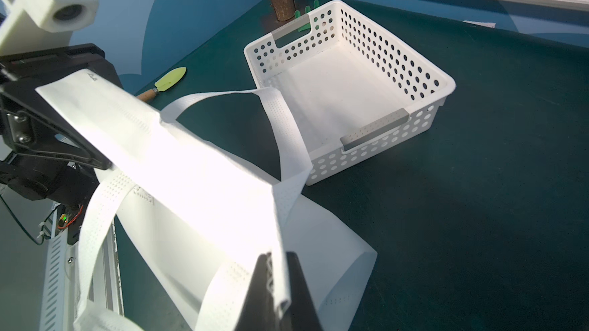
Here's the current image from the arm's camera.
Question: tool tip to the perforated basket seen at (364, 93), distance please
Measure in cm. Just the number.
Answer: 37.4

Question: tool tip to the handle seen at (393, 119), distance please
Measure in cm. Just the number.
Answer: 23.2

